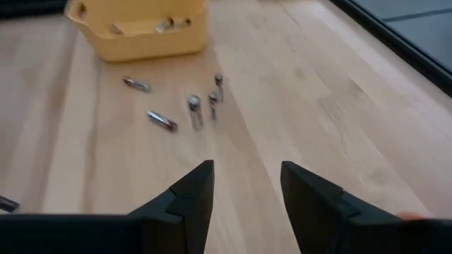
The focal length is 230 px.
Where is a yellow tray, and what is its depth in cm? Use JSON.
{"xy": [118, 23], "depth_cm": 42.0}
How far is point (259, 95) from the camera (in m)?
0.33
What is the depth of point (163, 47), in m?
0.36
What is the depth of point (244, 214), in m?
0.23
